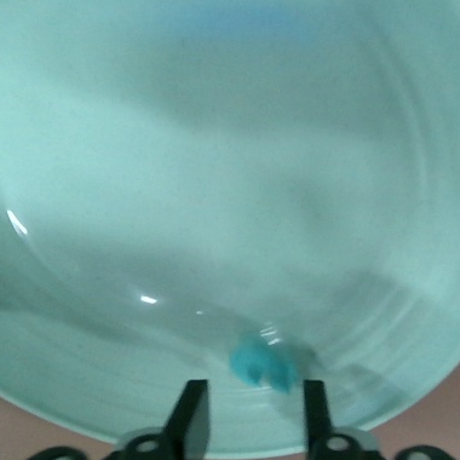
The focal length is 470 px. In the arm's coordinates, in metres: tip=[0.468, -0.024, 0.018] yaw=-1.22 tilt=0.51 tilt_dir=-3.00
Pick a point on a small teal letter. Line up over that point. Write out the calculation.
Small teal letter: at (262, 363)
Going straight down, the gripper lands at: (258, 381)
Gap right in the image ≈ 0.002 m
Gap up in the image ≈ 0.008 m
Image right, in the arm's axes = (cos(yaw), sin(yaw)) = (cos(-1.22), sin(-1.22)) = (0.344, -0.939)
Image up, in the arm's axes = (-sin(yaw), cos(yaw)) = (0.939, 0.344)
Move = gap right · image right + gap up · image up = 0.002 · (0.344, -0.939) + 0.008 · (0.939, 0.344) = (0.008, 0.001) m
Goal = tip + move = (0.468, -0.024) + (0.008, 0.001) = (0.476, -0.023) m
Length of the move = √(0.008² + 0.001²) = 0.008 m
Lined up to begin with (within 0.02 m)? 0.008 < 0.02, so yes
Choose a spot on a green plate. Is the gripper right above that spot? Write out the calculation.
Green plate: at (195, 151)
Going straight down, the gripper lands at: (258, 381)
Gap right in the image ≈ -0.017 m
Gap up in the image ≈ 0.085 m
Image right, in the arm's axes = (cos(yaw), sin(yaw)) = (cos(-1.22), sin(-1.22)) = (0.344, -0.939)
Image up, in the arm's axes = (-sin(yaw), cos(yaw)) = (0.939, 0.344)
Move = gap right · image right + gap up · image up = -0.017 · (0.344, -0.939) + 0.085 · (0.939, 0.344) = (0.074, 0.045) m
Goal = tip + move = (0.468, -0.024) + (0.074, 0.045) = (0.542, 0.021) m
Length of the move = √(0.074² + 0.045²) = 0.087 m
Lined up (within 0.02 m)? 0.087 ≥ 0.02, so no
